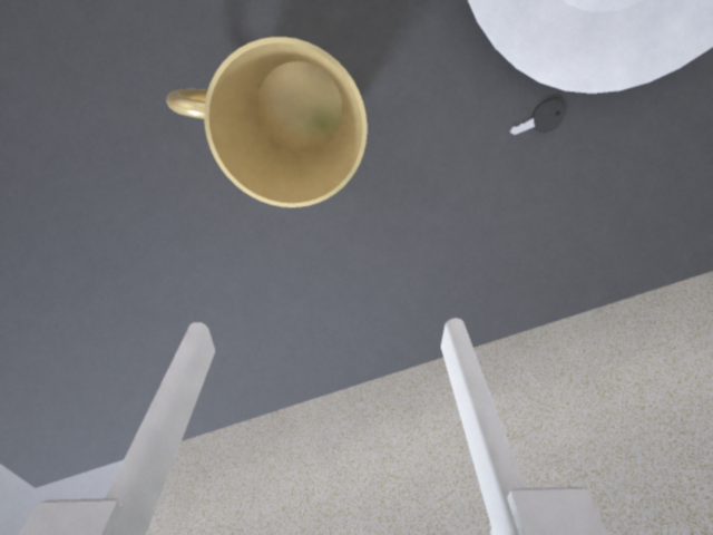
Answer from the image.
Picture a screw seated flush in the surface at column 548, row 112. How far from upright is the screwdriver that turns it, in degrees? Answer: 0
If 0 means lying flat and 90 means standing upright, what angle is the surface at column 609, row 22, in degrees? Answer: 17
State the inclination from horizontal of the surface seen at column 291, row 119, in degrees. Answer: 0
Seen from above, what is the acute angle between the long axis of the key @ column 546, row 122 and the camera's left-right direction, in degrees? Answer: 22
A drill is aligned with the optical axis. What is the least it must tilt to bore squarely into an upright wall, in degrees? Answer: 61
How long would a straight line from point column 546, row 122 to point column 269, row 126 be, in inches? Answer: 9.5
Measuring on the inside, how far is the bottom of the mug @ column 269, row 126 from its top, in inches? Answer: 4.4
